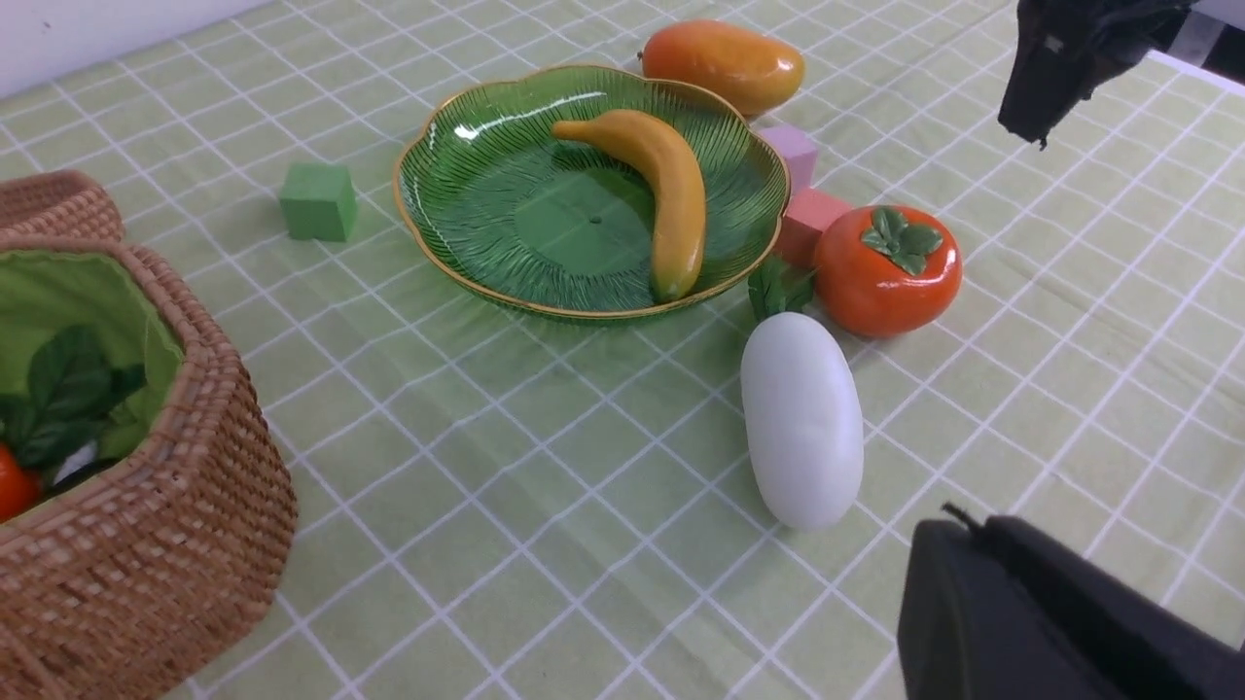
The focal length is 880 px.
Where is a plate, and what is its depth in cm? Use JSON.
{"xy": [525, 207], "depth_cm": 61.5}
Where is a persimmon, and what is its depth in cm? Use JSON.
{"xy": [888, 249], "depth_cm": 49.8}
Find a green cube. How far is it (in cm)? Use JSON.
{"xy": [317, 191], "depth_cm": 56.2}
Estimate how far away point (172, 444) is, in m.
0.32
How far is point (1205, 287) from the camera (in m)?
0.61
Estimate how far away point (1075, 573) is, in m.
0.10
